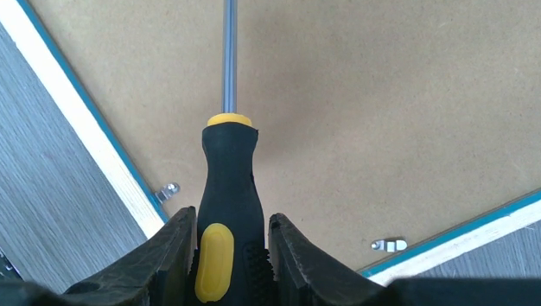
With the spot at pixel (x=49, y=15) set to zero depth, the spot at pixel (x=435, y=181) sits at 1.9 inches.
The camera sees the spot at pixel (x=537, y=146) at a depth of 10.0 inches.
The spot at pixel (x=36, y=208) sits 9.5 inches from the camera.
Checking the spot at pixel (x=97, y=36) against the spot at pixel (x=529, y=110), the farther from the camera turns out to be the spot at pixel (x=529, y=110).
The estimated depth of the spot at pixel (x=133, y=193) from the camera is 9.0 inches.
